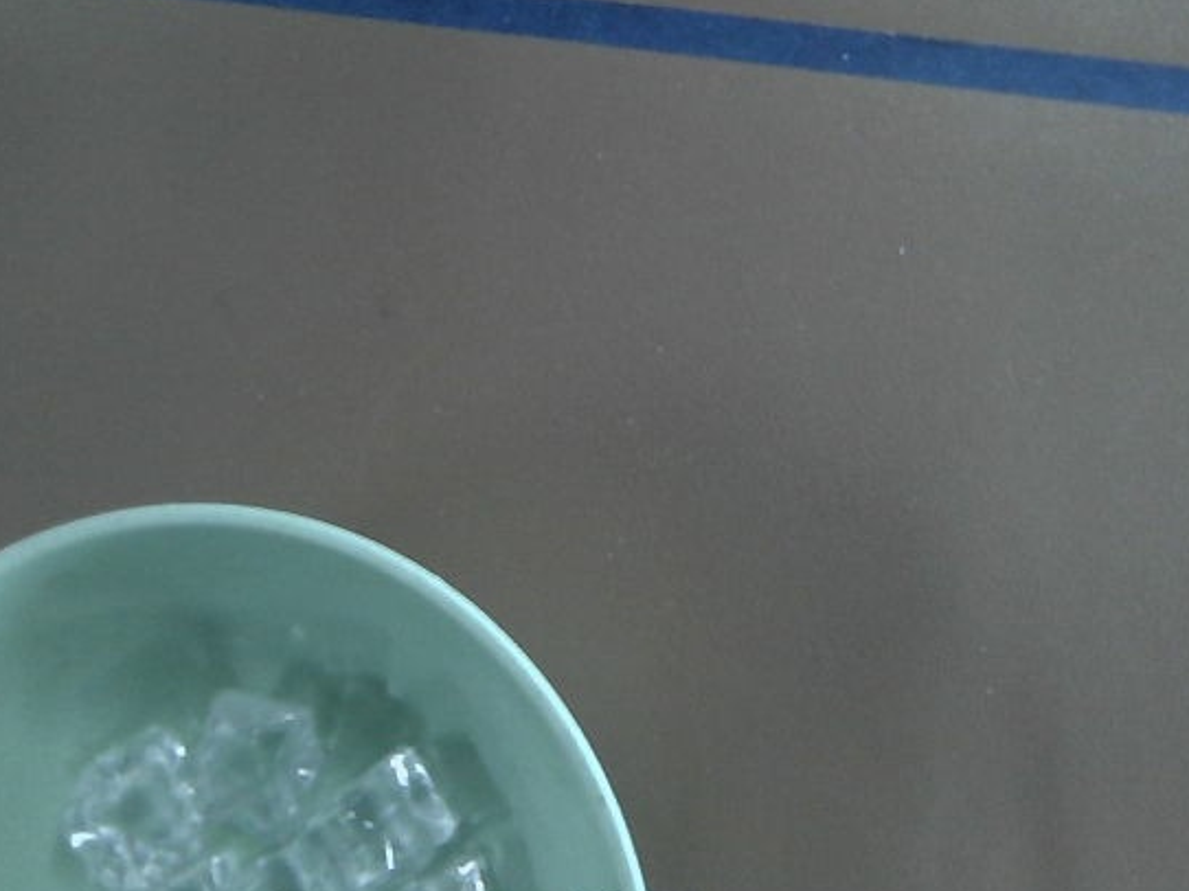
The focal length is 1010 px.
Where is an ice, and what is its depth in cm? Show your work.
Location: (132, 819)
Edge pixels: (103, 753), (169, 879)
Size in the image = √((169 - 103)² + (879 - 753)²) = 142 px
Actual size ≈ 2.6 cm
Distance from the camera = focal length × actual size / size in the image = 1010 × 2.6 / 142 = 18.5 cm
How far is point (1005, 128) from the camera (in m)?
0.204
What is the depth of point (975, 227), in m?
0.201
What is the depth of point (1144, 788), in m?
0.185
